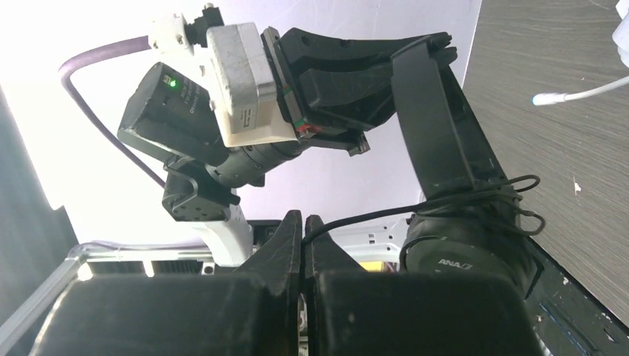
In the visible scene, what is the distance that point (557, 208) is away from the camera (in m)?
0.410

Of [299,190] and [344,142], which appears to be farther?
[299,190]

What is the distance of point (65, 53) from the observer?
2.154 ft

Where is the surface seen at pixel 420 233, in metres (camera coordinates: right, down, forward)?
(0.066, 0.031, 0.191)

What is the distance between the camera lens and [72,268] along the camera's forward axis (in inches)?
31.98

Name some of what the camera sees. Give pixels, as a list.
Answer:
- thin black cable (357,217)

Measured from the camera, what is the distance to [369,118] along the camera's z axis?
251 mm

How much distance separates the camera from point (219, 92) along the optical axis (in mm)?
154

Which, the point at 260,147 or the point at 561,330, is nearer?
the point at 260,147

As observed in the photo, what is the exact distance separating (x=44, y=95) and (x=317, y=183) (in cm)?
63.9

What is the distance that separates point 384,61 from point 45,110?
2.648 ft

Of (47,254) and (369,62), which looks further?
(47,254)

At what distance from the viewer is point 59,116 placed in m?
0.714

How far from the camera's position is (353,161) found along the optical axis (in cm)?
79.7

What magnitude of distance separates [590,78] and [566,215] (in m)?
0.163

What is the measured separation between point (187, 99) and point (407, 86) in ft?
0.495

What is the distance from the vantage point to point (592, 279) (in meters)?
0.362

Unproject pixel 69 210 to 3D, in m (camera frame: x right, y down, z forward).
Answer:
(-0.625, 0.073, 0.822)
